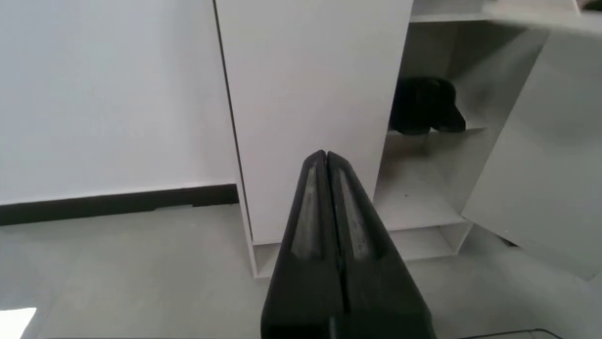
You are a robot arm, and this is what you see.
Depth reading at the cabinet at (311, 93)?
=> 540 mm.
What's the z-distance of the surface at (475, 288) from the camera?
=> 784 mm.
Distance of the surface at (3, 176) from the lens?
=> 825 mm.
